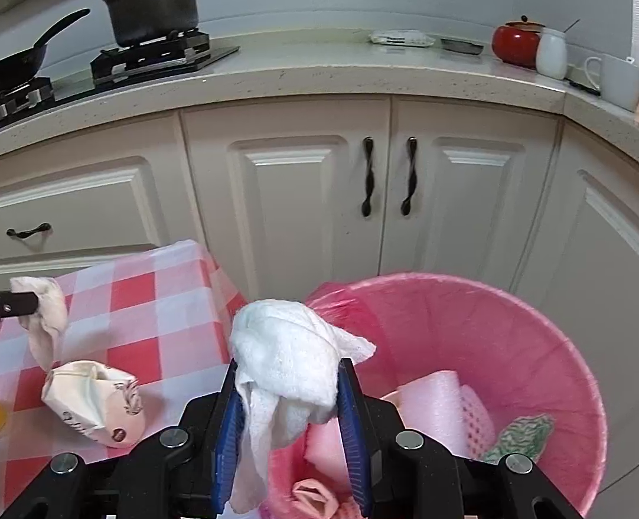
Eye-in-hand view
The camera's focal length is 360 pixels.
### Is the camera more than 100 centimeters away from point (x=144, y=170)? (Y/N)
N.

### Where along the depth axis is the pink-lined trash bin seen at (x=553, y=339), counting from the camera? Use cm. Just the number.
23.3

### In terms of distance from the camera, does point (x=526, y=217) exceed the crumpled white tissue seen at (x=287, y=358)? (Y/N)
Y.

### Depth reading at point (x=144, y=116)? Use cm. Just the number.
44.8

